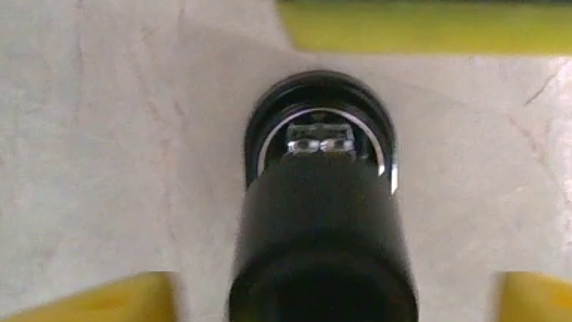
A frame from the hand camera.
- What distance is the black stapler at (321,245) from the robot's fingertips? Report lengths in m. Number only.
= 0.019
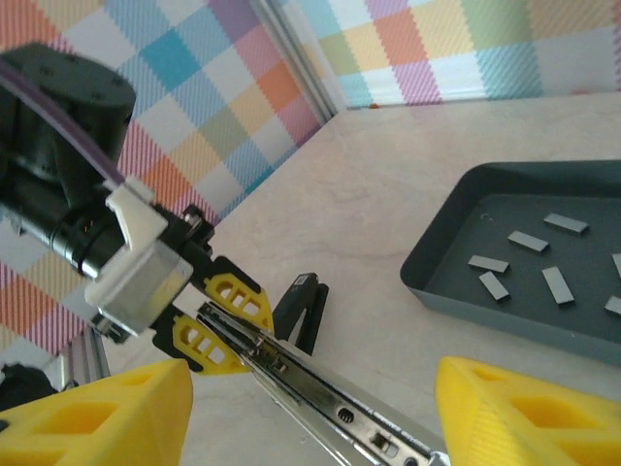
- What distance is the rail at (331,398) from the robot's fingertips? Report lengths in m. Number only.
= 0.098
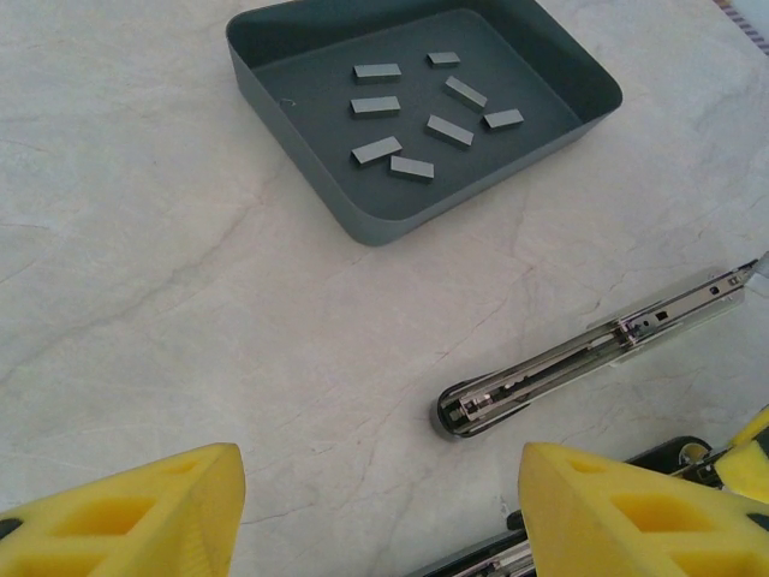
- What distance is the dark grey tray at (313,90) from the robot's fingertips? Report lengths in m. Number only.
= 0.319
